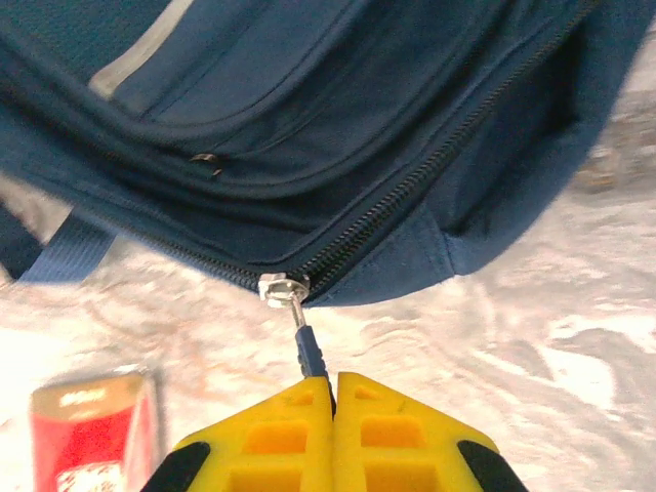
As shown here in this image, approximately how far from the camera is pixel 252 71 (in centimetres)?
15.4

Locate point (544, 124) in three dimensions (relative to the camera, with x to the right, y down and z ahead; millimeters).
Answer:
(99, -56, 182)

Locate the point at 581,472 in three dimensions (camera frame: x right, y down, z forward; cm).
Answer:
(11.0, 9.8, 17.3)

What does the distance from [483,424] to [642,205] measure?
0.125 m

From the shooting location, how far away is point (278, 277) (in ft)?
0.404

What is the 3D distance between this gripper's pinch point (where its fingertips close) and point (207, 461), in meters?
0.039

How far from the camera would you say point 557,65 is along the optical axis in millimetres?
179

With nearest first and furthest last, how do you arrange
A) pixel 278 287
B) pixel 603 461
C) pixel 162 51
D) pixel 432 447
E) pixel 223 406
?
pixel 432 447
pixel 278 287
pixel 162 51
pixel 603 461
pixel 223 406

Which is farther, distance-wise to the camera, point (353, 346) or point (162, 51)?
point (353, 346)

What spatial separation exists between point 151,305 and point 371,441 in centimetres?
18.7

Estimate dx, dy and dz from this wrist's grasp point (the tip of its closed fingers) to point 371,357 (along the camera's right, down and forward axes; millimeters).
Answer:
(20, 19, 104)

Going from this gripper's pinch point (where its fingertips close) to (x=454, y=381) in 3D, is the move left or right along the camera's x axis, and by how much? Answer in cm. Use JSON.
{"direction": "right", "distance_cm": 5.8}

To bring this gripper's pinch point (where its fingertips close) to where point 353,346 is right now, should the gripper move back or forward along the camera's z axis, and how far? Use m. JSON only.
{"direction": "forward", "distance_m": 0.107}

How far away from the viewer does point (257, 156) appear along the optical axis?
0.559 feet

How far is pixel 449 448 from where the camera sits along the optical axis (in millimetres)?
61

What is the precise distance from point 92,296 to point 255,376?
11.0cm

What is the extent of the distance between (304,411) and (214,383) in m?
0.154

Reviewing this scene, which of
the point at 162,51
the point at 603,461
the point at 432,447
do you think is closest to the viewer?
the point at 432,447

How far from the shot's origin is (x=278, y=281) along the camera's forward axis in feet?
0.401

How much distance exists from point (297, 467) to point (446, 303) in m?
0.149

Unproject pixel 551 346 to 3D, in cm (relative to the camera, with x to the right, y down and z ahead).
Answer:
(10.2, 4.6, 18.2)

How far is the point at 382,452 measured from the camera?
6.1cm

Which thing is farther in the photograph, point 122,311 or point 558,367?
point 122,311

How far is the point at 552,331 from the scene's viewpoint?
18.3cm

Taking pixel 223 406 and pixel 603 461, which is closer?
pixel 603 461

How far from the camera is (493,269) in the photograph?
19.2cm
